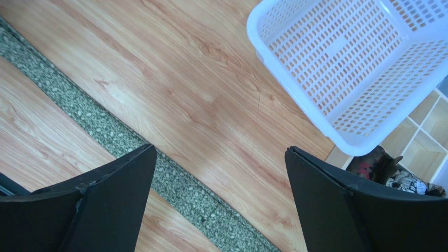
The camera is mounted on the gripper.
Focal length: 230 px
Move the basket at (315, 68), not the camera: which way, horizontally, gets it centred in the image? left
In the wrist camera image, does the necktie at (189, 197) need to be moved right or left to be at the basket at (315, 68)? right
Advancing 600 mm: do the gripper fingertips pass the basket at (315, 68)? yes
Vertically in the frame, which direction is the basket at (315, 68) from the necktie at (189, 197): down or up? up
